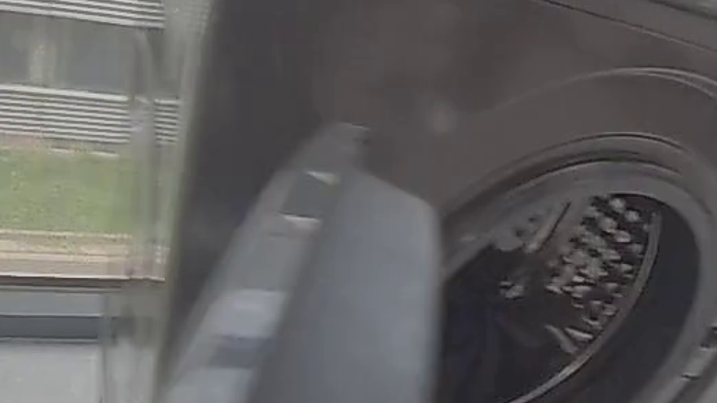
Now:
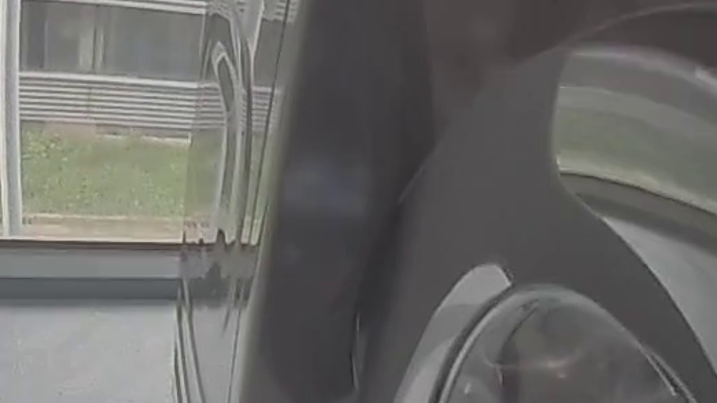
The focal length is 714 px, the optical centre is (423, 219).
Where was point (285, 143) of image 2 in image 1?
[182, 211]
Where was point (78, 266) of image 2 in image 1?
[5, 302]
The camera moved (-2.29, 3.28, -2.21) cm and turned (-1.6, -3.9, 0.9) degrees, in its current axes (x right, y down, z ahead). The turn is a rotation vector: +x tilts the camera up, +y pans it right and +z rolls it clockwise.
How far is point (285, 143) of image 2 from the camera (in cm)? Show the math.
In image 1: (182, 211)
Lens distortion: too large to triangulate
Depth ~ 37.5 cm
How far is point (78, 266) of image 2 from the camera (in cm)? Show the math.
In image 1: (5, 302)
Lens distortion: too large to triangulate
Depth ~ 101.8 cm
